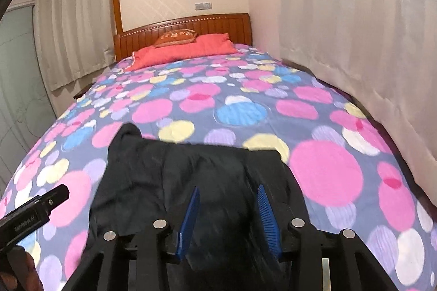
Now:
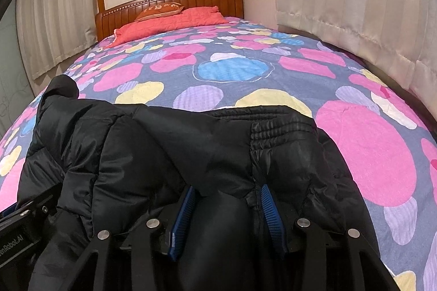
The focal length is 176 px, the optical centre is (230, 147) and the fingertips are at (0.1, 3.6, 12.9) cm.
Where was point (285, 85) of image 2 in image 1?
[276, 129]
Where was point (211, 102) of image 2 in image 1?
[228, 142]
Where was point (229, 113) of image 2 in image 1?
[238, 148]
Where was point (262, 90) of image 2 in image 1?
[260, 134]
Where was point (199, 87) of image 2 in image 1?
[219, 130]
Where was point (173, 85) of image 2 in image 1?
[200, 126]
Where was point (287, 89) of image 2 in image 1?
[277, 133]
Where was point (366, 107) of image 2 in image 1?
[333, 142]
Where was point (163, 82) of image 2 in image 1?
[193, 122]
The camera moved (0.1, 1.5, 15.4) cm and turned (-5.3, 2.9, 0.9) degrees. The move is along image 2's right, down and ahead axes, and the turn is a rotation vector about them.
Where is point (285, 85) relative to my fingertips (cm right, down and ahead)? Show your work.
In image 1: (276, 129)
Lens distortion: too large to triangulate
Depth ≈ 25.9 cm
Right of the camera ≈ 8.8 cm
Down from the camera ≈ -9.9 cm
Offset = (right, down, depth) - fingertips = (8.8, -9.9, 25.9) - (0.1, 3.6, 12.9) = (8.7, -13.5, 13.0) cm
Is that point where the fingertips would close? no
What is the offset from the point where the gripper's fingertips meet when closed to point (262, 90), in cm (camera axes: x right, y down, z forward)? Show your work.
In image 1: (260, 134)
Lens distortion: too large to triangulate
Depth ≈ 24.7 cm
Right of the camera ≈ 4.7 cm
Down from the camera ≈ -8.4 cm
Offset = (right, down, depth) - fingertips = (4.7, -8.4, 24.7) - (0.1, 3.6, 12.9) = (4.6, -12.0, 11.8) cm
Is that point where the fingertips would close? no
